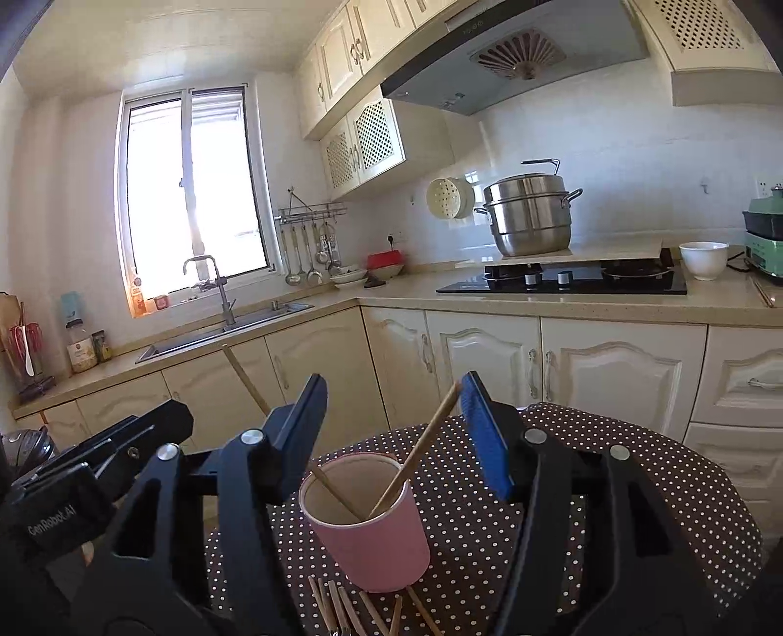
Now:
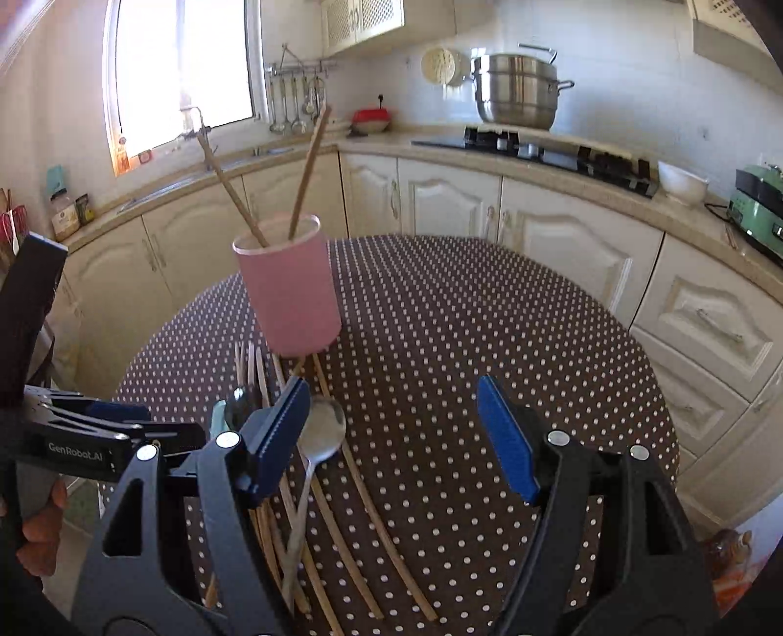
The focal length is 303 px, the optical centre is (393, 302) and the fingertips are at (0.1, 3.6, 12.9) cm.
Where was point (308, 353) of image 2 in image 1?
[401, 588]
